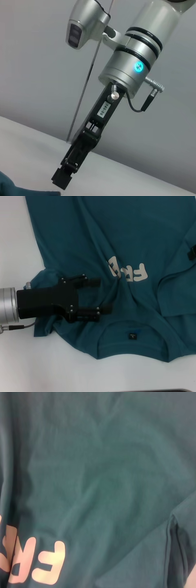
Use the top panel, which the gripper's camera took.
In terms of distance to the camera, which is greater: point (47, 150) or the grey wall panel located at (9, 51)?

Probably the grey wall panel located at (9, 51).

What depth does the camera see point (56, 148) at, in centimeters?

73.4cm from the camera.

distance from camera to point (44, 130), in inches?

Maybe 33.5in.

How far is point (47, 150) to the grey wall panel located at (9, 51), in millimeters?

The distance is about 306mm.

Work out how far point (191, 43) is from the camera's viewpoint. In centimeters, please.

The camera is 76.4cm from point (191, 43).

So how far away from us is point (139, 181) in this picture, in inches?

About 27.4in.

